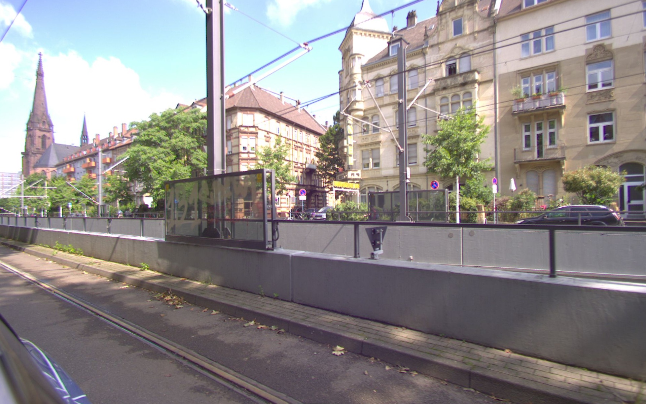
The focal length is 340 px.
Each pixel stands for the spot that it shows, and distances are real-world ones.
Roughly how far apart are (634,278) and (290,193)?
34.7m

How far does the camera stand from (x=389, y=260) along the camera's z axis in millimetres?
12328

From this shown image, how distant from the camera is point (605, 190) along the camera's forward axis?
61.5 ft

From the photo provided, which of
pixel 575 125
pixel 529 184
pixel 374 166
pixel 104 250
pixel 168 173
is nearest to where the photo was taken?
pixel 104 250

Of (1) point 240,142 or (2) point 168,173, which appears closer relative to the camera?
(2) point 168,173

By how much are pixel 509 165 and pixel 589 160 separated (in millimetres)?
4901

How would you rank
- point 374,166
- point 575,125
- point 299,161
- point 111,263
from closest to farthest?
point 111,263
point 575,125
point 374,166
point 299,161

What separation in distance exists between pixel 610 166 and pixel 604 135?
5.20 m

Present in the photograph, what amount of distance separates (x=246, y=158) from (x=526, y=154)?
34.0m

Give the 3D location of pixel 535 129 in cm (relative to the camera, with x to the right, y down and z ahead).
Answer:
(1665, -535, 2576)

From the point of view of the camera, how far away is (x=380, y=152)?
1332 inches

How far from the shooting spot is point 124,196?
52.4 m

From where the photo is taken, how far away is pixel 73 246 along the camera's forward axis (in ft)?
34.0

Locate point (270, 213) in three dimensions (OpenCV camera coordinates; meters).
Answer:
(-0.69, 0.19, 4.92)

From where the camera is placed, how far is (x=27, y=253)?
39.2 ft

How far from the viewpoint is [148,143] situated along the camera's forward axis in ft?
165

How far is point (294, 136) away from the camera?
58780 mm

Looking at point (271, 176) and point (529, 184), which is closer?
point (271, 176)

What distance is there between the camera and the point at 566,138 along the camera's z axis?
2442 cm

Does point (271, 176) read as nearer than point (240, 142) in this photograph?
Yes

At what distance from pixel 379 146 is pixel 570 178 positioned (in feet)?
55.6

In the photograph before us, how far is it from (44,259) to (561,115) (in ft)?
101

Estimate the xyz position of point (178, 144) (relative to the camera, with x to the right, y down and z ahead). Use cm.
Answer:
(-1932, -758, 4637)
